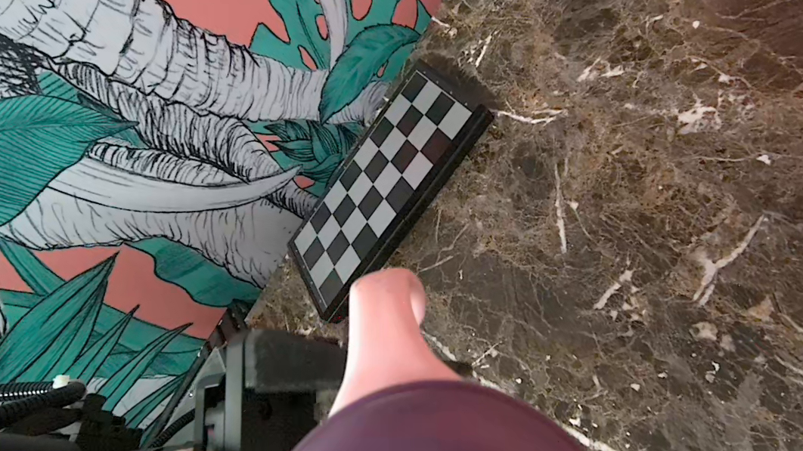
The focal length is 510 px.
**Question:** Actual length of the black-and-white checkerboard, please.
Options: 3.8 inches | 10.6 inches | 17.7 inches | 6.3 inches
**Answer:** 10.6 inches

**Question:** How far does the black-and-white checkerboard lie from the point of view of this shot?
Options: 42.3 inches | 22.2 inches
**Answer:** 22.2 inches

